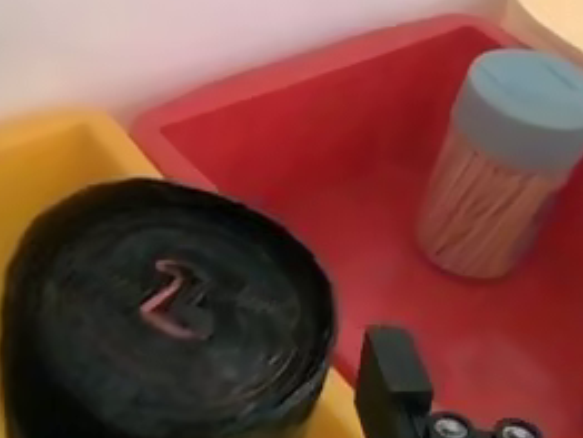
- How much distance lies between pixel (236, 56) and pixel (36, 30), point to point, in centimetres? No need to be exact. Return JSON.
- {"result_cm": 9}
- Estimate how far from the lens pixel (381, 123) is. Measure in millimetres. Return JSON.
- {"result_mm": 409}
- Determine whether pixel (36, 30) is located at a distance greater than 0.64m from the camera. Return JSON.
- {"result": false}
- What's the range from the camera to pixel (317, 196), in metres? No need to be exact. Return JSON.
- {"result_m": 0.40}
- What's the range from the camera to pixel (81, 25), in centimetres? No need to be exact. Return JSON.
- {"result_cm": 29}
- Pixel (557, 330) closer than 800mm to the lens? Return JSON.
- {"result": true}
